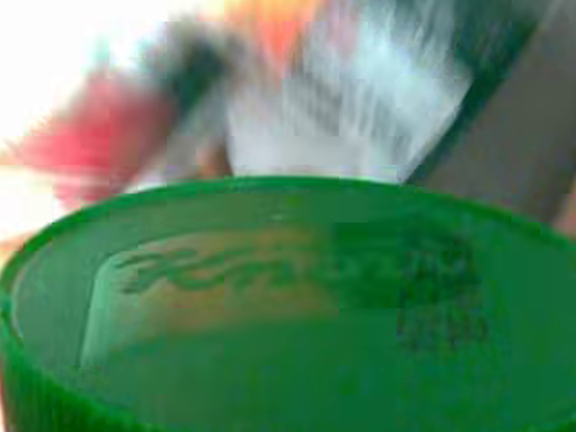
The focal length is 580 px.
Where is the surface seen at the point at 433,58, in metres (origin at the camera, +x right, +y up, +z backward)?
(0.043, 0.047, -0.173)

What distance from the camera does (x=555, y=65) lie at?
0.177 meters

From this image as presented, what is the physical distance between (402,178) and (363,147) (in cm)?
1.5

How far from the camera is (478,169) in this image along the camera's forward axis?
17.8 cm

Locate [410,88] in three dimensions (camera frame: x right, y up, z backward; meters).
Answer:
(0.036, 0.037, -0.173)

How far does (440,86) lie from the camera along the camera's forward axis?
17.5 cm

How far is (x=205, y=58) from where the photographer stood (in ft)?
0.532

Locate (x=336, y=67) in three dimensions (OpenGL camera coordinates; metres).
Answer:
(0.014, 0.043, -0.169)

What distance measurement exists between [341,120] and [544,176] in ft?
0.211

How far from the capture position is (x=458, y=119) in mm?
176

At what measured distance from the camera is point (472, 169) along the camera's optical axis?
17.8 centimetres

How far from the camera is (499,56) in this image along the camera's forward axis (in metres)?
0.177

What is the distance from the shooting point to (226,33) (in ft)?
0.531

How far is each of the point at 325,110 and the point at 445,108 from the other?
0.037 meters

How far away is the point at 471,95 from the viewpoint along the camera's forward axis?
0.176 metres
